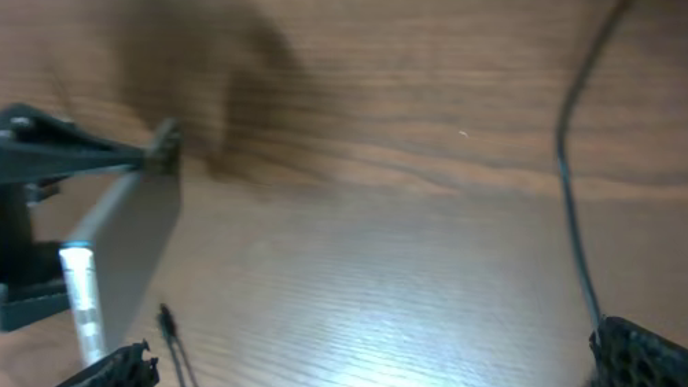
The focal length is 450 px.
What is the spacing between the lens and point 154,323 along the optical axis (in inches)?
16.20

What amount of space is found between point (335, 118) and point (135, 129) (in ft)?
0.655

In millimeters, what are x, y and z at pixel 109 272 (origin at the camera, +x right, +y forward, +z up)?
(-109, 208, -37)

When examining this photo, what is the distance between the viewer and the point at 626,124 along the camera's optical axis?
0.284 m

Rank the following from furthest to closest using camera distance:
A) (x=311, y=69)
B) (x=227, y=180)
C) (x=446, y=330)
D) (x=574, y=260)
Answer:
(x=227, y=180) > (x=311, y=69) > (x=446, y=330) > (x=574, y=260)

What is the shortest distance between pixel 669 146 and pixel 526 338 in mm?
155

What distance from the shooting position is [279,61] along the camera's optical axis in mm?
370

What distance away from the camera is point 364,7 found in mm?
346

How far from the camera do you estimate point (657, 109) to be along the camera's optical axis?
0.278m

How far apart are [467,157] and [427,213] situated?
0.162 feet

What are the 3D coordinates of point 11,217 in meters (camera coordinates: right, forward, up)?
(-0.193, 0.261, -0.014)

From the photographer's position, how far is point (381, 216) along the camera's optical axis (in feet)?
1.113

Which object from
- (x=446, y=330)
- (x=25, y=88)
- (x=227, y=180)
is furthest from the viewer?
(x=25, y=88)

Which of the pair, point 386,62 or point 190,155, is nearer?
point 386,62

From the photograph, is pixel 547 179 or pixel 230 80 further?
pixel 230 80

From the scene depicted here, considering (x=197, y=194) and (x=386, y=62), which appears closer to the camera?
(x=386, y=62)

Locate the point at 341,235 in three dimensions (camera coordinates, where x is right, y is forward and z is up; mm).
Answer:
(-2, 350, -33)

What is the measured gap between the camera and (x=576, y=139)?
0.964 ft

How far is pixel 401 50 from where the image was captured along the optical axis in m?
0.336

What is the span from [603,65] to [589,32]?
0.079ft

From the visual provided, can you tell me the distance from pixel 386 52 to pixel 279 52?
9.1cm

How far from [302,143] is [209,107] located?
0.096 m

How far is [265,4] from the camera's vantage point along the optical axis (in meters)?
0.376
